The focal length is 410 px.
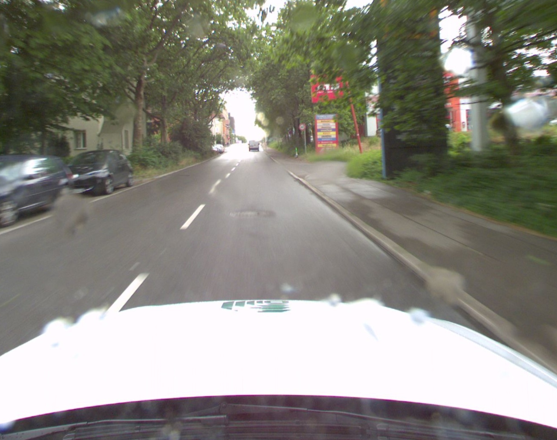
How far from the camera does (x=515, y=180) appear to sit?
8321 mm

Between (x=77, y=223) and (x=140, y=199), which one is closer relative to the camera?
(x=77, y=223)

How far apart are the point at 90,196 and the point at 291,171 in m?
12.3

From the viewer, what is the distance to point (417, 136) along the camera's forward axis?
13.9 metres

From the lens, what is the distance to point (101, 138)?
33152 millimetres

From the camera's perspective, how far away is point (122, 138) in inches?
1368

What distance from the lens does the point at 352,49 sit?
37.5 feet

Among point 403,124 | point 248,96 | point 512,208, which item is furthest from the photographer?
point 248,96

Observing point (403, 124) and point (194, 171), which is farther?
point (194, 171)

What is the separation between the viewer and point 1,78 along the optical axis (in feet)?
45.1

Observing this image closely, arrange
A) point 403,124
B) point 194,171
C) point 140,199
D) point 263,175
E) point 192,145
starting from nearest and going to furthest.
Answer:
point 140,199
point 403,124
point 263,175
point 194,171
point 192,145

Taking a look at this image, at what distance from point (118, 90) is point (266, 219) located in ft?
63.2

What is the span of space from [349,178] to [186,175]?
9.44 m

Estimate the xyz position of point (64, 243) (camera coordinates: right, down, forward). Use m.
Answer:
(-3.52, 0.36, 6.72)

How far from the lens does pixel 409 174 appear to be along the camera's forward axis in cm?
1421

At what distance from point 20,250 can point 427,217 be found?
273 inches

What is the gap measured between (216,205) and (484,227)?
603 centimetres

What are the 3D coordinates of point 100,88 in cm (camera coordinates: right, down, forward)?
(-1037, -746, 2236)

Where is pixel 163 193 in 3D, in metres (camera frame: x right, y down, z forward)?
(-3.82, -0.89, 13.46)

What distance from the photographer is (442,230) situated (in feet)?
22.5

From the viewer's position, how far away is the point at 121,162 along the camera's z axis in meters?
15.2

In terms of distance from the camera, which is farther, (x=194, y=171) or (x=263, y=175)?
(x=194, y=171)

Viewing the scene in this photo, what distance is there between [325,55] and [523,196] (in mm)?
6922
